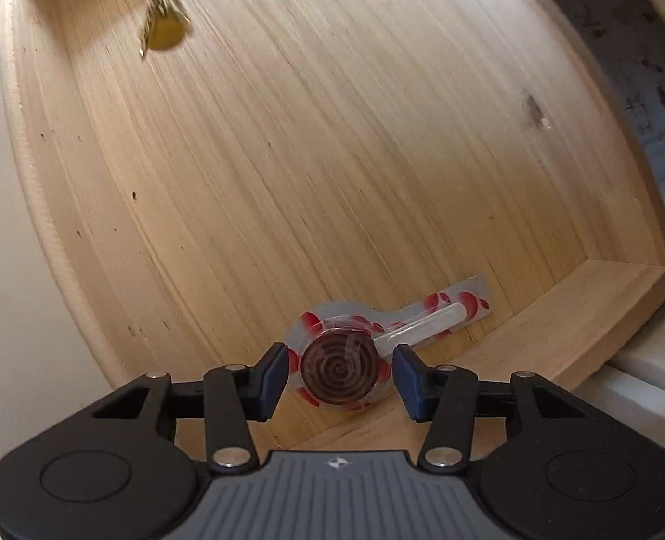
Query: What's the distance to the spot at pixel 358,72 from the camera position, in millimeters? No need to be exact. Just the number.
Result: 163
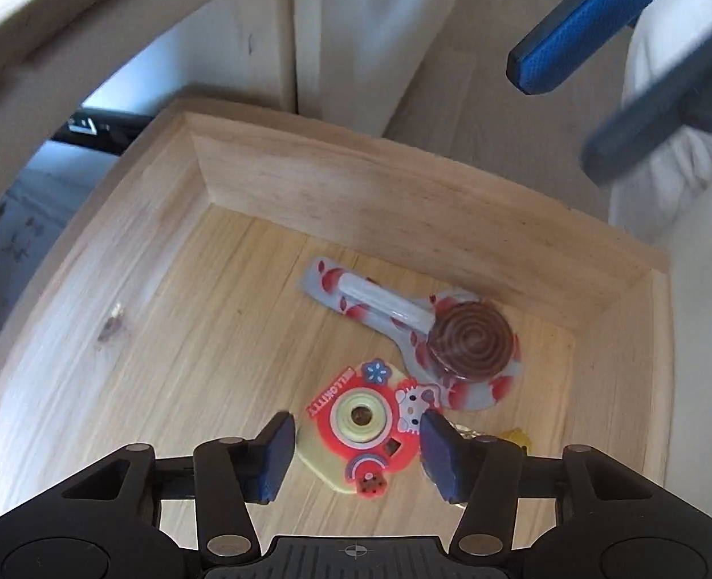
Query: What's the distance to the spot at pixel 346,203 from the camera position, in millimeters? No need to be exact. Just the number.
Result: 185
